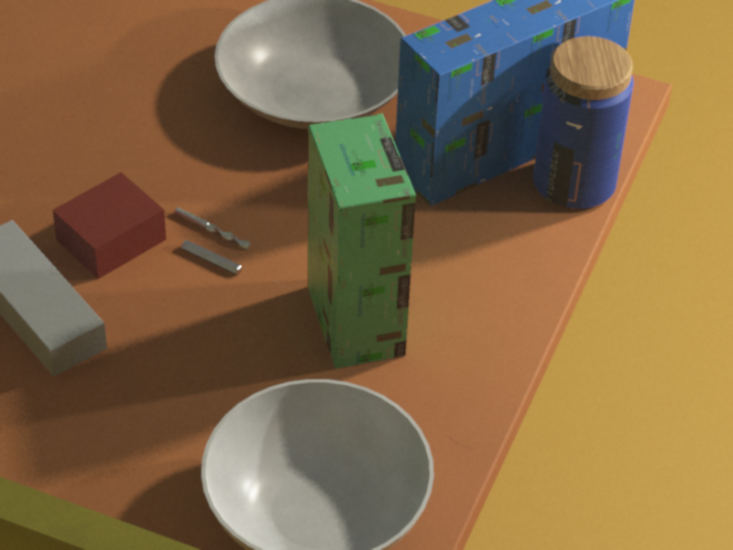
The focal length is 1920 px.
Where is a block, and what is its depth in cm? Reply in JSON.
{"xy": [109, 225], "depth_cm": 160.7}
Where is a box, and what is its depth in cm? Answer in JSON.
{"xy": [359, 239], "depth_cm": 144.9}
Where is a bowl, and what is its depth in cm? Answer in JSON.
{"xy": [317, 468], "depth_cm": 147.5}
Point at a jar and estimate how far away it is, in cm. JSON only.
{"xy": [583, 122], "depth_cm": 160.6}
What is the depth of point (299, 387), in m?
1.468
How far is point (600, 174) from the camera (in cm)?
165.4
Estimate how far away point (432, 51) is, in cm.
159.4
